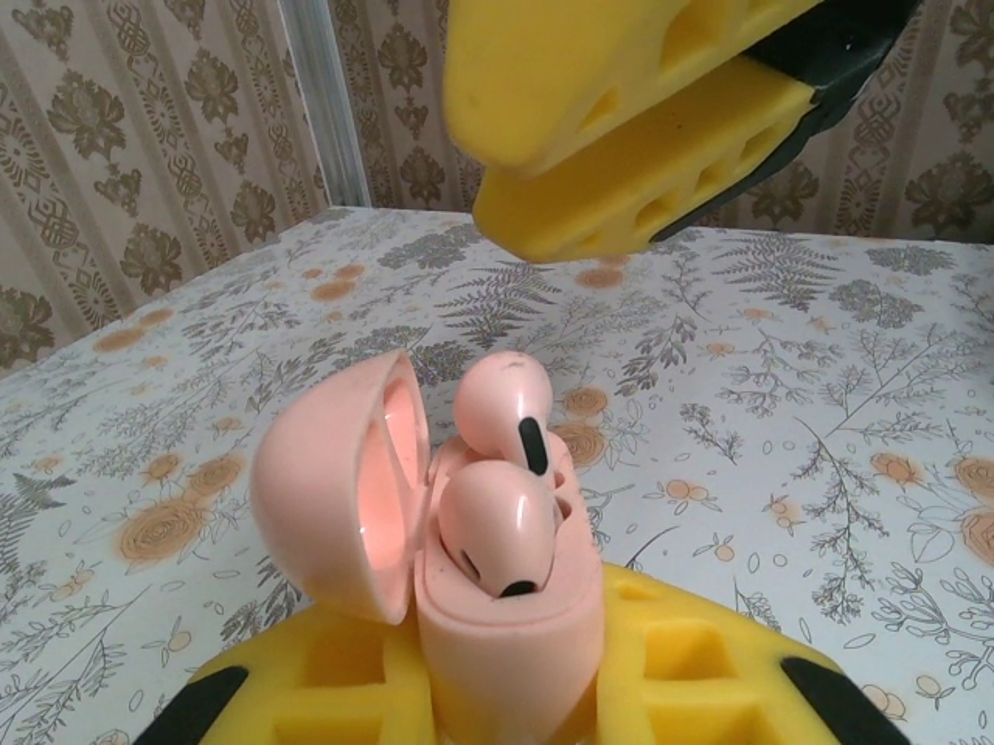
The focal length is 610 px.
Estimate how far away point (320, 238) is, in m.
0.672
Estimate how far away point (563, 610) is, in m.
0.058
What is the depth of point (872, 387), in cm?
35.3
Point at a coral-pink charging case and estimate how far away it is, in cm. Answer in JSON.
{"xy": [347, 474], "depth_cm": 5.8}
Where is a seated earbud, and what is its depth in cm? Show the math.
Pixel: (494, 505)
Edge pixels: (497, 461), (497, 596)
Size in pixels = 596 - 461 = 135 px
Actual size: about 1.4 cm
Distance from the camera = focal length * actual size / size in pixels = 610 * 1.4 / 135 = 6.3 cm
